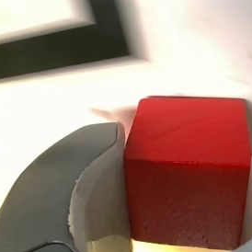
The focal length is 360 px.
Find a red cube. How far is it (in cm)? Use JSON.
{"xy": [187, 179], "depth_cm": 11.1}
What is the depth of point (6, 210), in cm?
8.5
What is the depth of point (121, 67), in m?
0.142
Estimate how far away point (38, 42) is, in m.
0.145
